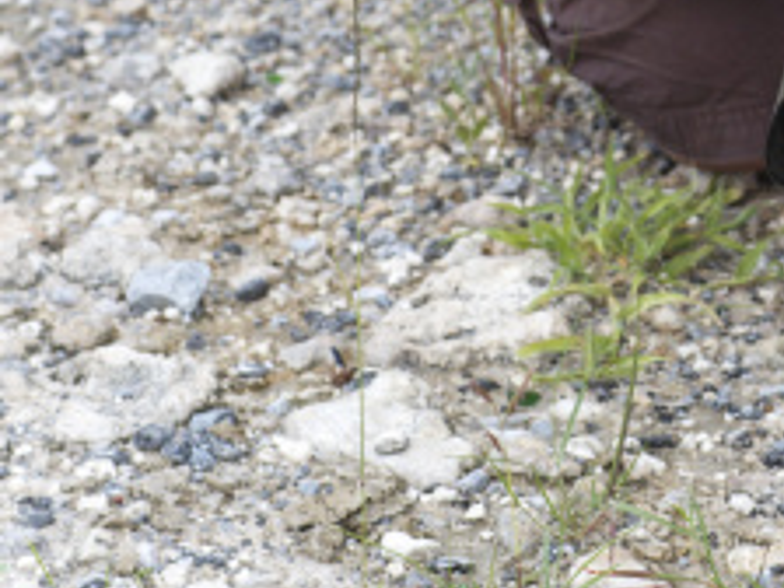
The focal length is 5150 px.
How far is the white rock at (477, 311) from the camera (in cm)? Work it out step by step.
Edge pixels: (366, 353), (562, 317)
Physical size ≈ 17.1 cm
Apparent size = √((562 − 366)² + (353 − 317)²) = 199 px
Distance = focal length × physical size ÷ apparent size = 5150 × 17.1 ÷ 199 = 442.5 cm
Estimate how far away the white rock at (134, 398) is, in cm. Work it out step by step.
Edge pixels: (52, 420), (217, 384)
Physical size ≈ 13.7 cm
Apparent size = √((217 − 52)² + (420 − 384)²) = 169 px
Distance = focal length × physical size ÷ apparent size = 5150 × 13.7 ÷ 169 = 417.5 cm
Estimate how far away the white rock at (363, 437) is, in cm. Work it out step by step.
Edge pixels: (288, 414), (473, 462)
Physical size ≈ 15.3 cm
Apparent size = √((473 − 288)² + (462 − 414)²) = 191 px
Distance = focal length × physical size ÷ apparent size = 5150 × 15.3 ÷ 191 = 412.5 cm
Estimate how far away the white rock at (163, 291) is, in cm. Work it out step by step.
Edge pixels: (125, 286), (208, 286)
Physical size ≈ 7.2 cm
Apparent size = 208 − 125 = 83 px
Distance = focal length × physical size ÷ apparent size = 5150 × 7.2 ÷ 83 = 446.7 cm
